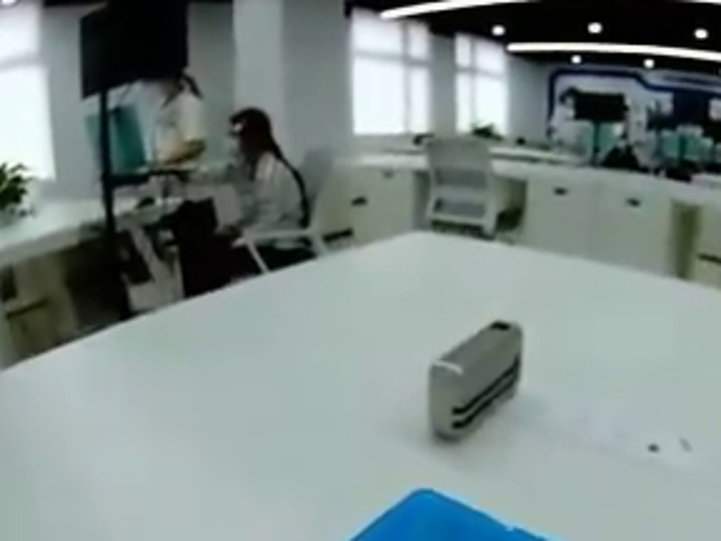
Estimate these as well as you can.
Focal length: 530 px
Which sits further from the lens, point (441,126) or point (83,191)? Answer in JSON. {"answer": "point (441,126)"}
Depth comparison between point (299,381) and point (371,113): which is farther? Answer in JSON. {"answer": "point (371,113)"}
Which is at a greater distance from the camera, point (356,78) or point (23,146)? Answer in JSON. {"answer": "point (356,78)"}
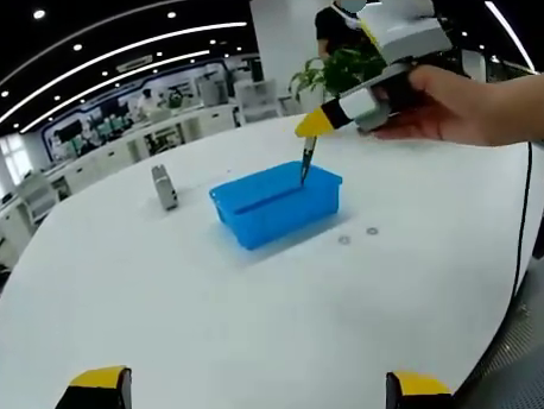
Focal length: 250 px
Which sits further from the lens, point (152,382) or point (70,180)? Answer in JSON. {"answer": "point (70,180)"}
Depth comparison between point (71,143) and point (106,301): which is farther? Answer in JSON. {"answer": "point (71,143)"}
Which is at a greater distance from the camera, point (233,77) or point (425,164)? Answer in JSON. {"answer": "point (233,77)"}
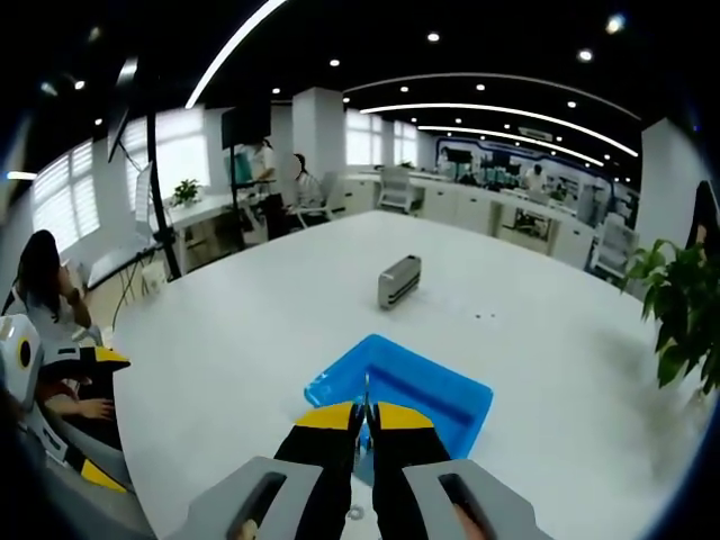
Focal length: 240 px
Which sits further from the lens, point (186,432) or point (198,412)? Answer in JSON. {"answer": "point (198,412)"}
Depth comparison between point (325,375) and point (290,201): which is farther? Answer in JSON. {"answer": "point (290,201)"}
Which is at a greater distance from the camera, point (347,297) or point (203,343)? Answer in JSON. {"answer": "point (347,297)"}
